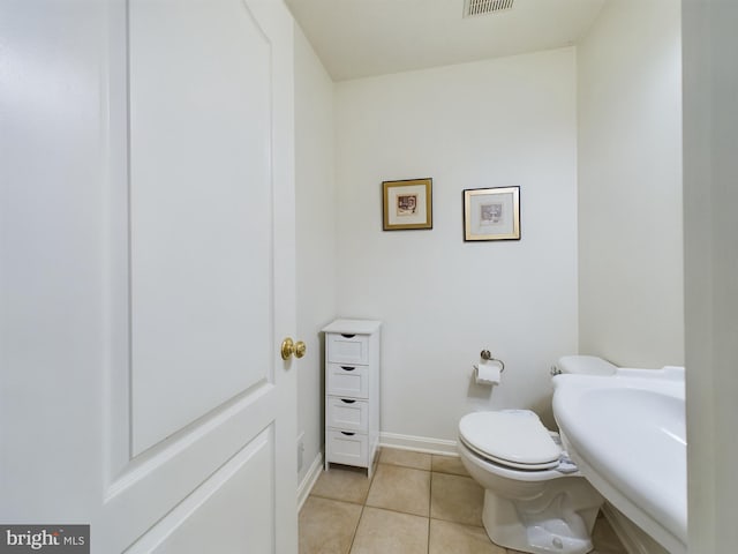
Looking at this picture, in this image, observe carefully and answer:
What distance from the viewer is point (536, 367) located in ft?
5.76

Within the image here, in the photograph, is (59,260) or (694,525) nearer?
(694,525)

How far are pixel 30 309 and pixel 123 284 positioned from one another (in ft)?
0.36

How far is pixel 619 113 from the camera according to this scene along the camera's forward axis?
133cm

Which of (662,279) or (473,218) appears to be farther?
(473,218)

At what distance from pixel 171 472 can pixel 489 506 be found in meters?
1.40

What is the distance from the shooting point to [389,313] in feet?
6.45

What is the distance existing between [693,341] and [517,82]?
1.97 m

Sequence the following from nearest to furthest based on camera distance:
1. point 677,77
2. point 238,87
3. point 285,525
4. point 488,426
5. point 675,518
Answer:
point 675,518, point 238,87, point 285,525, point 677,77, point 488,426

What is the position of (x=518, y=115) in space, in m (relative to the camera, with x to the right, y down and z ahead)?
(0.89, -0.95, 1.76)

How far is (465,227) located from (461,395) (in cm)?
105

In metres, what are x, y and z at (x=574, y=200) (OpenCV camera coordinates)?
(1.18, -0.44, 1.70)

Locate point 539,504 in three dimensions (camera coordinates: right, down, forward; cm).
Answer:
(74, 99, 128)

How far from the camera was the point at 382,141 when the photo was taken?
6.39 ft

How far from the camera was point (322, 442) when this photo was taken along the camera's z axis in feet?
5.90

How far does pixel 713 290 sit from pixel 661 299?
1.15 m

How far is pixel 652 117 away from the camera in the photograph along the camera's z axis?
1.14m

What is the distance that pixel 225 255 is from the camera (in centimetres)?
64

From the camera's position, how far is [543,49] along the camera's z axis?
1696 millimetres

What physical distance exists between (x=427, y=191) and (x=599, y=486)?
159 cm

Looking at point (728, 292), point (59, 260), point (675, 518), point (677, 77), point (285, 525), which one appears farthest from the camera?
point (677, 77)

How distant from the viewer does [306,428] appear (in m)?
1.60

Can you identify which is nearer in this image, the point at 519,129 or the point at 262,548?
the point at 262,548
